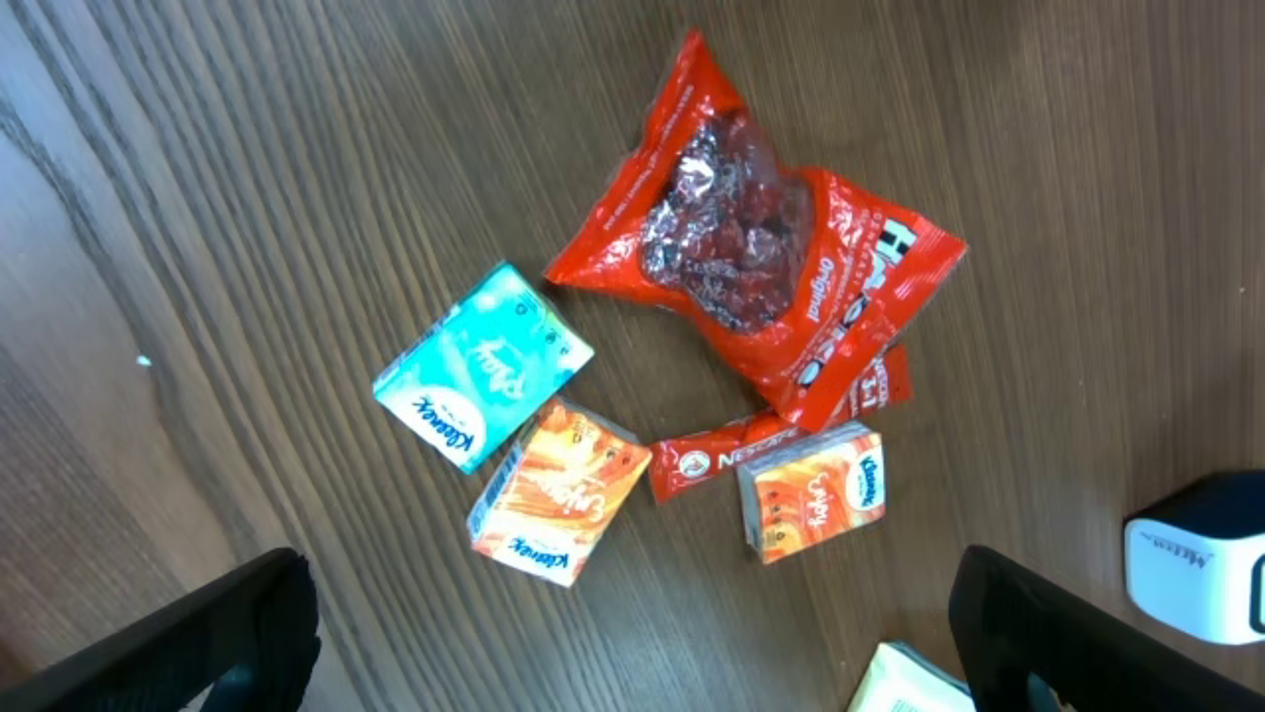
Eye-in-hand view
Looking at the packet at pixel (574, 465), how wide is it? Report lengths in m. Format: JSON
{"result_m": 0.054}
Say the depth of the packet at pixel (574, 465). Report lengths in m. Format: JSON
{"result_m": 0.276}
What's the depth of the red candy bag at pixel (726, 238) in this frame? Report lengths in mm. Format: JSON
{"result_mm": 263}
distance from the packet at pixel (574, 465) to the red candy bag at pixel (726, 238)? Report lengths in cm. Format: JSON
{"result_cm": 11.5}
